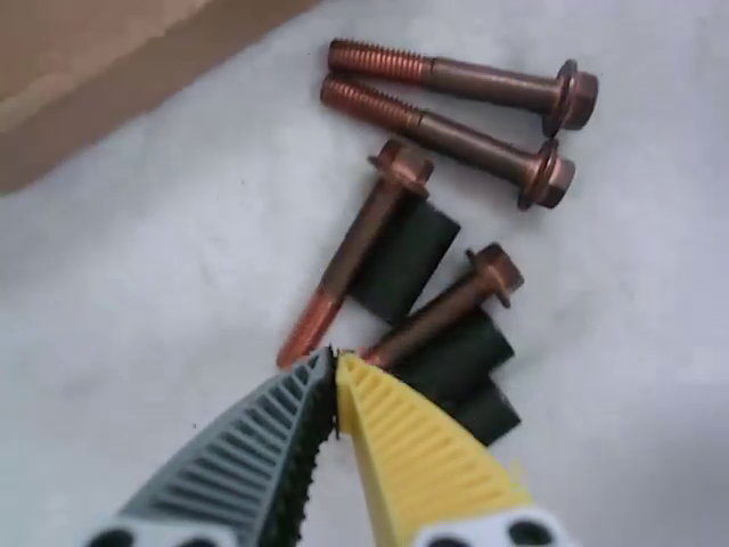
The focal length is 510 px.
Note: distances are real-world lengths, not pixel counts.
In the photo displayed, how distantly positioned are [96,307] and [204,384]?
0.141ft

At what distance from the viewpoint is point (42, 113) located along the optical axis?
12.0 cm

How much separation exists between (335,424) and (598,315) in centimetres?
9.6

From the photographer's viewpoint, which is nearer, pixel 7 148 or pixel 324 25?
pixel 7 148

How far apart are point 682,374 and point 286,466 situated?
141mm

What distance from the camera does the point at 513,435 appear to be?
0.567 ft

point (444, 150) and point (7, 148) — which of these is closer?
point (7, 148)

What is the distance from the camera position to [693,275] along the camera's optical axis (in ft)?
0.544

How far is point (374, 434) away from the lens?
0.105 meters

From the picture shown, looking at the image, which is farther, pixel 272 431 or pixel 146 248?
pixel 146 248

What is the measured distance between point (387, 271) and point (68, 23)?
12.3 centimetres

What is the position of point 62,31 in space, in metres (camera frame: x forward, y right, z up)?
(0.156, -0.093, 0.074)

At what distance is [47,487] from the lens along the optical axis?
0.576ft

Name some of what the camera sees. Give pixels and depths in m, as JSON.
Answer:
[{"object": "copper flanged bolt", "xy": [355, 252], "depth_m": 0.154}]

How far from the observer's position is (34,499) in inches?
6.94

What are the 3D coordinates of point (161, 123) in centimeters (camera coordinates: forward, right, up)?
(16.1, -6.4, 4.7)

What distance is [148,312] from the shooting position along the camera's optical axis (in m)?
0.169

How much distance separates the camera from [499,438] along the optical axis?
0.173 m
